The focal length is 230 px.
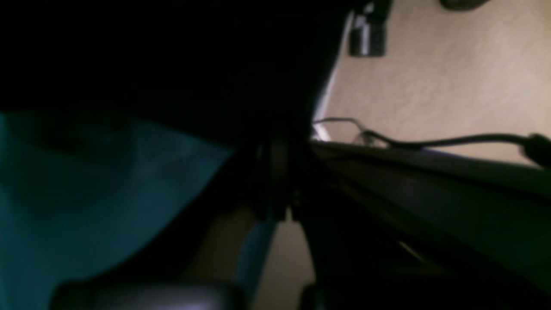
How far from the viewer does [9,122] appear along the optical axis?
0.124 metres

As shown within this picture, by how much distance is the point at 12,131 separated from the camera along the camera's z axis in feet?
0.407
